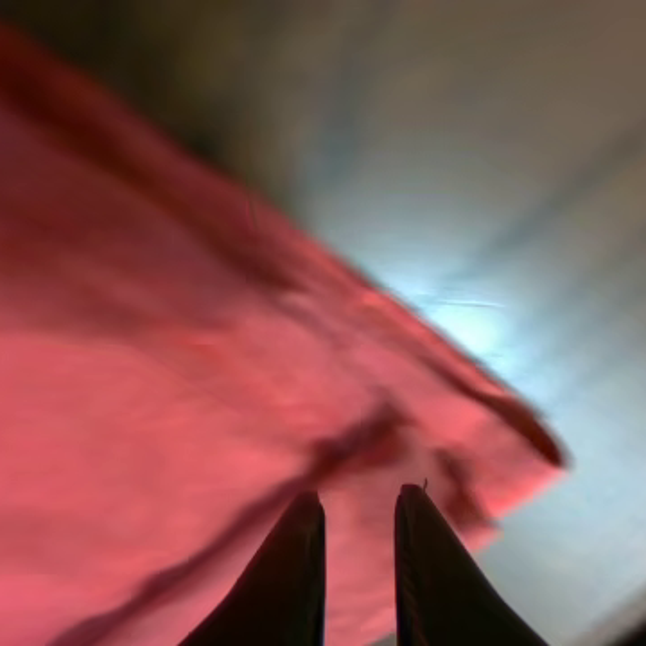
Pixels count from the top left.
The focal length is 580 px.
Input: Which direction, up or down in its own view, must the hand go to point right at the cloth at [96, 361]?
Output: Up.
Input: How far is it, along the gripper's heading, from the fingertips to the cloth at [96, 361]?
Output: Approx. 0.039 metres.
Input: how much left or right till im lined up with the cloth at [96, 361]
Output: 0.057 metres to the left.
